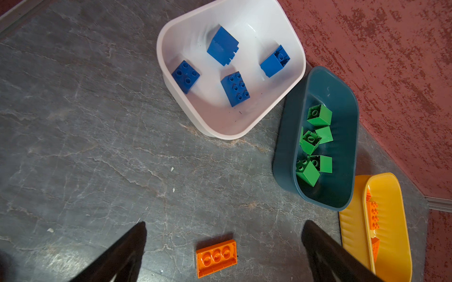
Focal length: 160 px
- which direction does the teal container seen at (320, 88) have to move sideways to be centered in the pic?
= left
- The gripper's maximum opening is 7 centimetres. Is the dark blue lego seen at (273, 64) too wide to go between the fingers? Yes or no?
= No
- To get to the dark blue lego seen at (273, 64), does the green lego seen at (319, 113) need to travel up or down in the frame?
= up
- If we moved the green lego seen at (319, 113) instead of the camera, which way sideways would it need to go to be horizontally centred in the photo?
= left
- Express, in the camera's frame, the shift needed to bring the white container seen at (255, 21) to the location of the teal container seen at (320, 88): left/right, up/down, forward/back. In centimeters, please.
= 15.8 to the right, 10.7 down, 5.0 forward
